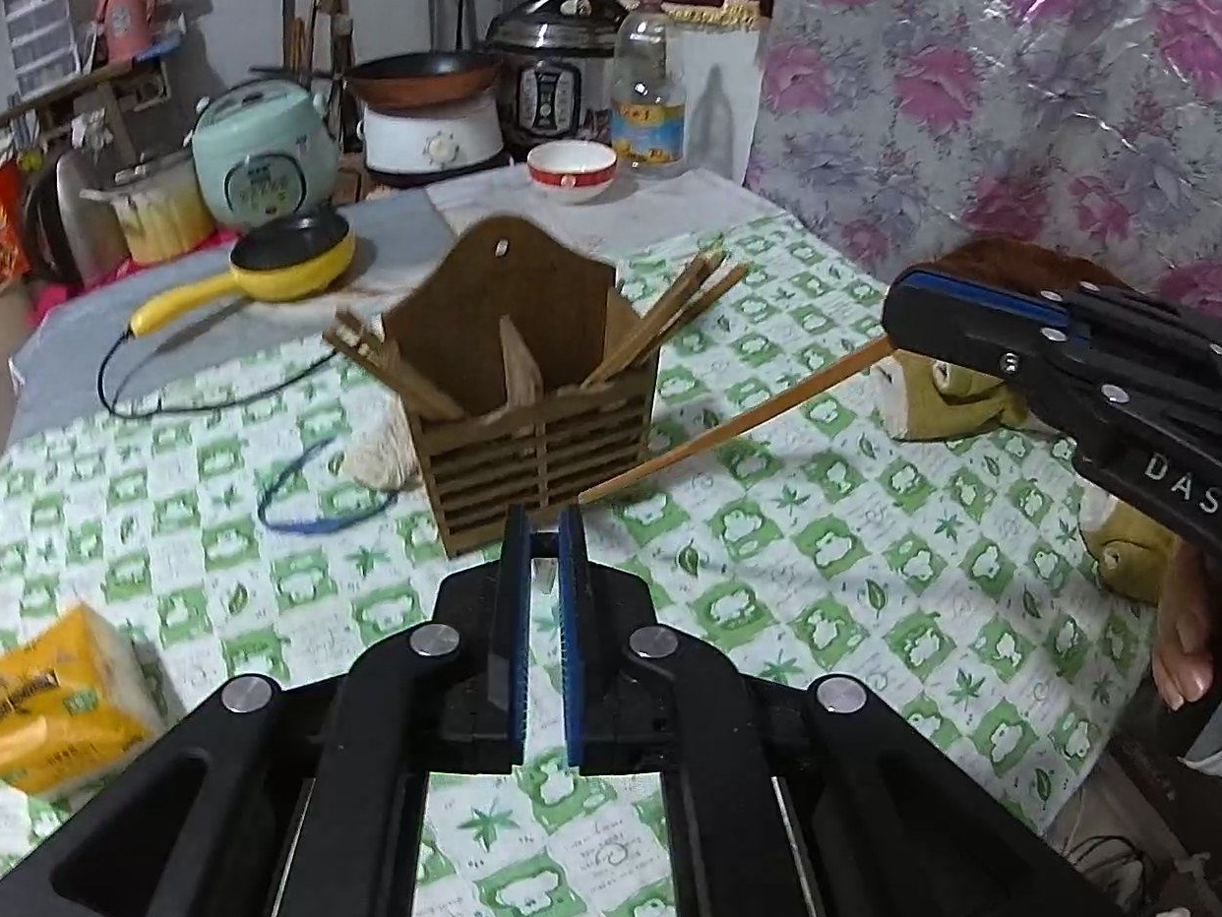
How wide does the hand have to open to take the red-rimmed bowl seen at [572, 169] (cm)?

11.3 cm, roughly.

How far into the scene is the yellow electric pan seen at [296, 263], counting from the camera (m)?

It's 0.611 m away.

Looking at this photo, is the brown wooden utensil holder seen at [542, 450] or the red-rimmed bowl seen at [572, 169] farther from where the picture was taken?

The red-rimmed bowl is further.

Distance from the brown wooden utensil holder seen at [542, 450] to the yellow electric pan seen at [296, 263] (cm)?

roughly 40.9 cm

